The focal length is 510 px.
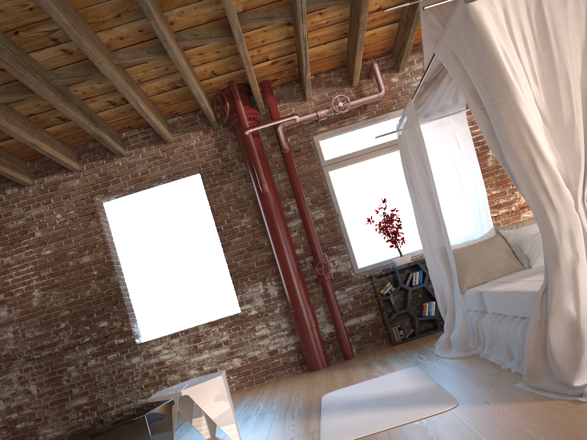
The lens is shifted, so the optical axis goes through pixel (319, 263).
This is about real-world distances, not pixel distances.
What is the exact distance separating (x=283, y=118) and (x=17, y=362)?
422cm

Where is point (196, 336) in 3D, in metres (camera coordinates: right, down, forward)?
(-1.45, 0.86, 6.00)

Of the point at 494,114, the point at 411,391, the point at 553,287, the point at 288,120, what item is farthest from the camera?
the point at 288,120

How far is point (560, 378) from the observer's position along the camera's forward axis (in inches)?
99.4

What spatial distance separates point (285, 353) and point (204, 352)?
958mm

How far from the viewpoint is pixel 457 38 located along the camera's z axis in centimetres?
283

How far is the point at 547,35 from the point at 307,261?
387 centimetres

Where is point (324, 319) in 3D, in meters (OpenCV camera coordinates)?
(0.07, 0.66, 6.00)

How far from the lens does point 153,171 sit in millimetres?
6092

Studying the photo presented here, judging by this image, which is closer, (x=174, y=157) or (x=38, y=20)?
(x=38, y=20)

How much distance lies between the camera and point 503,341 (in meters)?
3.43

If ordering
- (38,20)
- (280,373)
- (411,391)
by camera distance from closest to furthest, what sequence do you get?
(411,391) < (38,20) < (280,373)

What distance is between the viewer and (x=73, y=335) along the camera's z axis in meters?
6.00

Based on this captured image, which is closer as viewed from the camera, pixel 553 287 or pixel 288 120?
pixel 553 287

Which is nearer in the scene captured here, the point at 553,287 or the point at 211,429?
the point at 553,287

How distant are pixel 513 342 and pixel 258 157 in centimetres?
364

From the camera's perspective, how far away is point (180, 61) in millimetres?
4518

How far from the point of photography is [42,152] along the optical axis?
5385 mm

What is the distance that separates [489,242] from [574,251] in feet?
6.77

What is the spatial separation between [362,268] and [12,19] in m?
4.12

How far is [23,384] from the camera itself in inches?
235

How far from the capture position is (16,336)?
5993 mm

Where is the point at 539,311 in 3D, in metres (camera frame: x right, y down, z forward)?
(1.19, 0.26, 2.73)
